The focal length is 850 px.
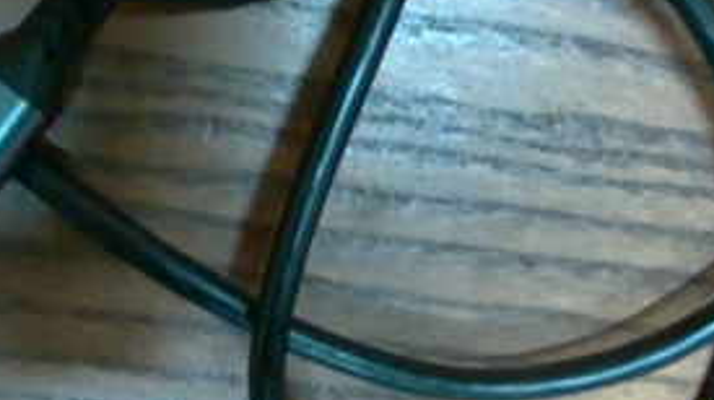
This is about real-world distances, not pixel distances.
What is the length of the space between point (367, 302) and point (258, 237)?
0.061 feet

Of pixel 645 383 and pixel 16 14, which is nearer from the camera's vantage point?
pixel 16 14

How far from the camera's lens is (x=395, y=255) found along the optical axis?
0.398 feet

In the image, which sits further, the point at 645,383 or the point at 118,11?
the point at 645,383

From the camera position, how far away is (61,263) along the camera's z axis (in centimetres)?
11.3

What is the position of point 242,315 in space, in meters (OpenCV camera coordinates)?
(-0.015, 0.016, 0.114)

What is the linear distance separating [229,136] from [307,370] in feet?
0.12

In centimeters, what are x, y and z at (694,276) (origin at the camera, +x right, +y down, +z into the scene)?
(5.2, 1.2, 13.0)

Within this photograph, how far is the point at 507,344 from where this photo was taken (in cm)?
12.6

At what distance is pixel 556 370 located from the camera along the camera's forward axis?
0.409 ft

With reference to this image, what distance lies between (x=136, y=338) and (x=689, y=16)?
8.9 centimetres

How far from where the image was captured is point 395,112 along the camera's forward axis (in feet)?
0.39

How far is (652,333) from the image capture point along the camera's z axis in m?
0.13

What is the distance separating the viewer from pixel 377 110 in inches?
4.61

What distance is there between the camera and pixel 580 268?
127mm

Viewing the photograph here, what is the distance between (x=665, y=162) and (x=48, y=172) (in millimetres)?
88

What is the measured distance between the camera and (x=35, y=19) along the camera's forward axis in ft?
0.34

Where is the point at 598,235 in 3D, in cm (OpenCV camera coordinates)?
(3.6, 0.5, 12.6)
